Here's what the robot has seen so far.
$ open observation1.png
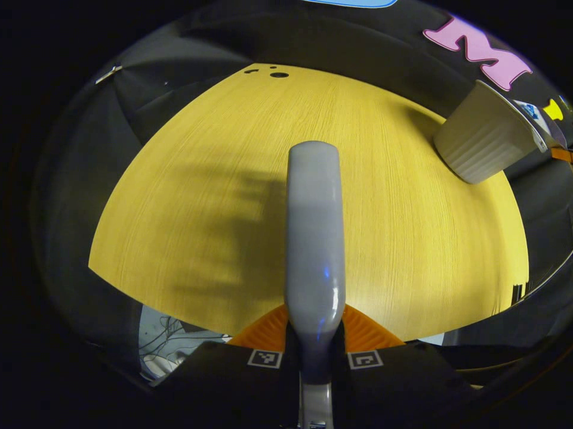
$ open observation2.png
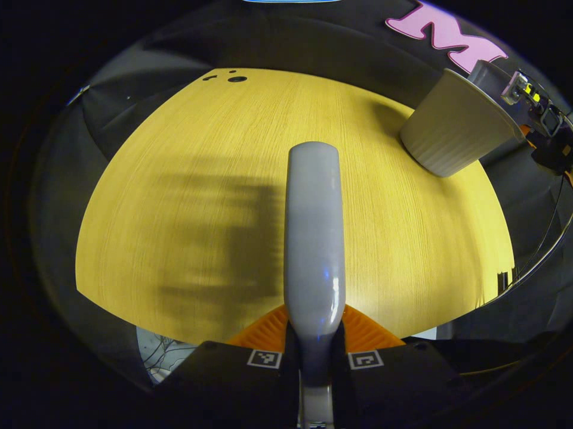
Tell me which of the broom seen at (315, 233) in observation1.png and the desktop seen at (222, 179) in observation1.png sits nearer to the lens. It's the broom.
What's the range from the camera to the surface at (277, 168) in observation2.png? 253 mm.
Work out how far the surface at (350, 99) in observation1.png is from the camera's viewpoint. I'd say 356 mm.
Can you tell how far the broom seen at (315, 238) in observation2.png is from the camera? The depth is 106 mm.
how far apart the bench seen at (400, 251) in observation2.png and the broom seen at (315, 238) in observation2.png roughly 195 mm
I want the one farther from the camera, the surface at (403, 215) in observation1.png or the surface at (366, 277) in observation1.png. The surface at (403, 215) in observation1.png sits farther back.
